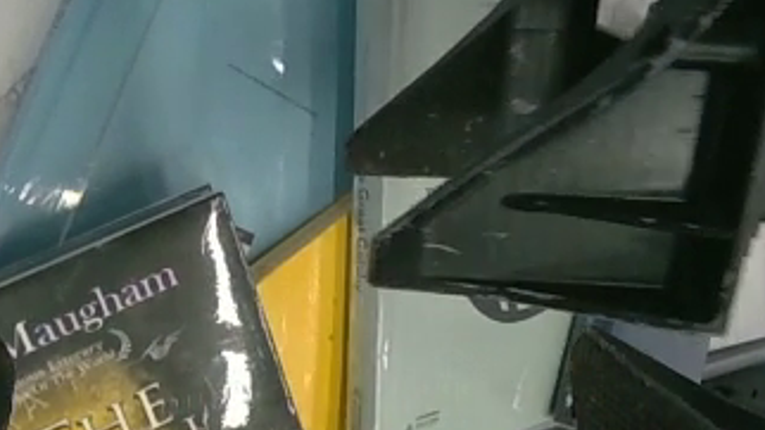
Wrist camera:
**If the light blue book near (196, 60) swapped spots with whatever lies at the centre of the frame, would the centre item head right or left?
[A] right
[B] left**
[B]

**Suppose the image were accidentally flipped left-to-right. On which side of centre would the light blue book near (196, 60) then be, right or left?
[A] left
[B] right**
[B]

